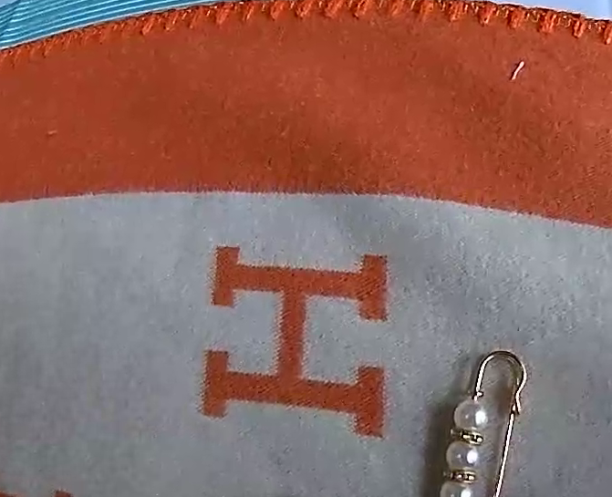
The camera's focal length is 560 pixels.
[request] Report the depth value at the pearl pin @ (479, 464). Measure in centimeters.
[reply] 10.1 cm
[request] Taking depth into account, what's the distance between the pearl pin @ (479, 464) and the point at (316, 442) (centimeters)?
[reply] 3.4 cm
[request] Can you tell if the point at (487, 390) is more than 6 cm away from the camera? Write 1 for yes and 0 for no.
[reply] 1
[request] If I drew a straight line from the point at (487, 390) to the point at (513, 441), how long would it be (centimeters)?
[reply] 1.2 cm
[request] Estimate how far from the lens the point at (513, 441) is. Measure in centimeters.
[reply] 10.1 cm
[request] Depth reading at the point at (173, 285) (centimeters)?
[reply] 13.2 cm
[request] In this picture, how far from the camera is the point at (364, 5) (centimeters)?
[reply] 15.1 cm
